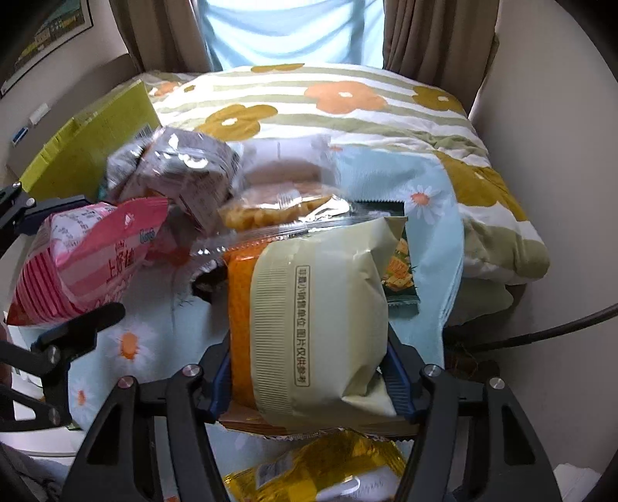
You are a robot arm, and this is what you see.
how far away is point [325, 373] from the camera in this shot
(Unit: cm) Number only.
7.8
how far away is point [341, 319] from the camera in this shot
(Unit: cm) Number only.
8.5
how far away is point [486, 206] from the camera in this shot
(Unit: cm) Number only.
35.1
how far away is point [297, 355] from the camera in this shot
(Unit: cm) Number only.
8.1
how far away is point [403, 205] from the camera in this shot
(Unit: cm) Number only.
20.0
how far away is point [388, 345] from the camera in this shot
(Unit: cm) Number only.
9.3
